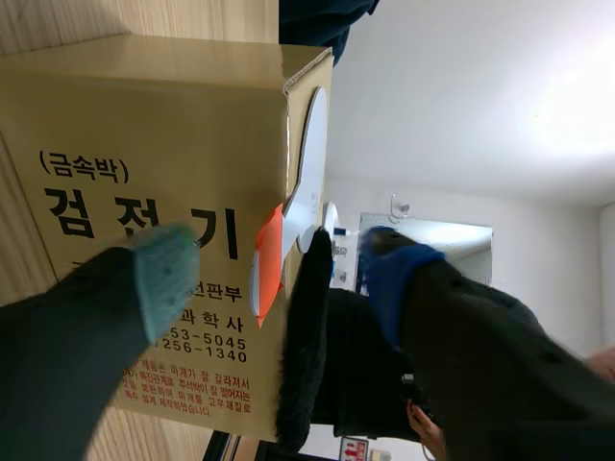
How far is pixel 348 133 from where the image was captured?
1.936m

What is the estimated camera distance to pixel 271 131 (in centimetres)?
10.9

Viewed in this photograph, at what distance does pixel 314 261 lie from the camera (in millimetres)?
178

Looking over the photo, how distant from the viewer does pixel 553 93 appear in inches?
55.26

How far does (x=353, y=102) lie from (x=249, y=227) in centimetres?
164.9

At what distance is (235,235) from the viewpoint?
0.426 ft

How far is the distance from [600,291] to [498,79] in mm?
1663

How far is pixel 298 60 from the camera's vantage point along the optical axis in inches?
5.66

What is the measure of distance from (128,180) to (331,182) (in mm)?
2492

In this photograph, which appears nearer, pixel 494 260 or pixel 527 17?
pixel 527 17

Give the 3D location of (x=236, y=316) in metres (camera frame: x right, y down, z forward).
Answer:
(-0.030, 0.035, 0.150)

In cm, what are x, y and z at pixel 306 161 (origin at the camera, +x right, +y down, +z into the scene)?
(-0.3, -2.4, 13.5)

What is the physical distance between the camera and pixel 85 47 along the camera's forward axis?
147 mm

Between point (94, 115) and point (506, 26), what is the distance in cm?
137.0

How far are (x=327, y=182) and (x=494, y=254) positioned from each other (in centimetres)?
118.0

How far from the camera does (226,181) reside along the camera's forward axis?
12.0 centimetres

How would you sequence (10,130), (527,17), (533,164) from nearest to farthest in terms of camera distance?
(10,130), (527,17), (533,164)

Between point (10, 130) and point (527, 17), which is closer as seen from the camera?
point (10, 130)

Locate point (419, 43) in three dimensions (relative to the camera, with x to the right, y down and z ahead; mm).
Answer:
(363, -633, 1276)

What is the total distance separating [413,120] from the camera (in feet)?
5.678

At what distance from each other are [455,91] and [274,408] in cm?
157.2

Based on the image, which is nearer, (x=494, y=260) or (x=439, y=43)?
(x=439, y=43)

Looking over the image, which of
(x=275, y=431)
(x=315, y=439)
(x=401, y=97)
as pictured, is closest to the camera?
(x=275, y=431)
